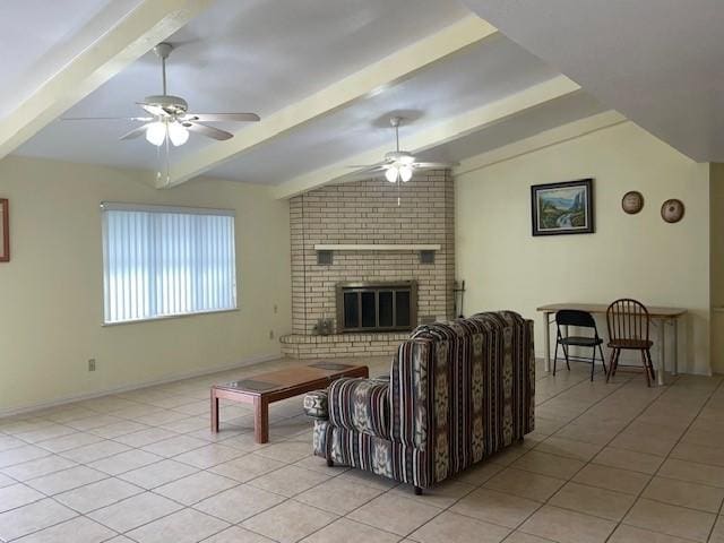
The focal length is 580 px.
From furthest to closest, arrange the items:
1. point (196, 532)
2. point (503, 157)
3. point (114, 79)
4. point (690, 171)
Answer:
point (503, 157) > point (690, 171) > point (114, 79) > point (196, 532)

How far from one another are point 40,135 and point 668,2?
4.62 metres

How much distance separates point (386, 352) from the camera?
7.86m

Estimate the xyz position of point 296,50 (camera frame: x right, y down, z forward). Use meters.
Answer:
(-0.44, -1.48, 3.90)

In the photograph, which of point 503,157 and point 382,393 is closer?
point 382,393

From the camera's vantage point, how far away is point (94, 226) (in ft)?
18.7

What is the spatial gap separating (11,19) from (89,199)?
283 centimetres

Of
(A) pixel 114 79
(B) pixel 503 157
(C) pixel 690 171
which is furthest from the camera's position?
(B) pixel 503 157

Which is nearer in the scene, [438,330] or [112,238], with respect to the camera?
[438,330]

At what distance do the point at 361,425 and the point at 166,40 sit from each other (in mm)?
2590

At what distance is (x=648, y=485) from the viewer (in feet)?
11.0

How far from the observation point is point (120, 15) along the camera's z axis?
3197 mm

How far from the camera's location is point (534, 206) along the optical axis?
730 cm

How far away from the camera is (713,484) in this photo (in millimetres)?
3352

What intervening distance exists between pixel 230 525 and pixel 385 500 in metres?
0.85

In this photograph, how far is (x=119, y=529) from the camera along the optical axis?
293cm

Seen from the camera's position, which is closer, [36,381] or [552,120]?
[36,381]

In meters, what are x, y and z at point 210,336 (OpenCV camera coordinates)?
(-1.79, 0.77, 6.90)

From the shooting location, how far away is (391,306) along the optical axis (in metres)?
8.03

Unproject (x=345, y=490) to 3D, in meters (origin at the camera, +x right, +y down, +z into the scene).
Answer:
(-0.10, 1.27, 3.38)

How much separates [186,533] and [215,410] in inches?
66.2

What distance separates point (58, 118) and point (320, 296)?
14.4ft

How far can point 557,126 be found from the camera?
6758mm
